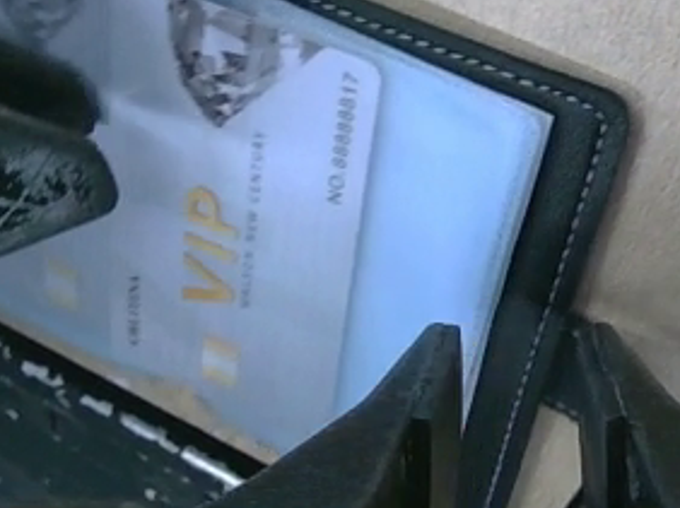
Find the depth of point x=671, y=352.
155 millimeters.

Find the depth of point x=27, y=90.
184 millimeters.

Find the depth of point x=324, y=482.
87 millimeters.

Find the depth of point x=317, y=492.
85 millimeters.

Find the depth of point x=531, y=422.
172 millimeters.

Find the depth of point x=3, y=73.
182 millimeters.

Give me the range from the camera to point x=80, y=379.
253 millimeters.

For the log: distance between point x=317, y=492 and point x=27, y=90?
124 millimeters.

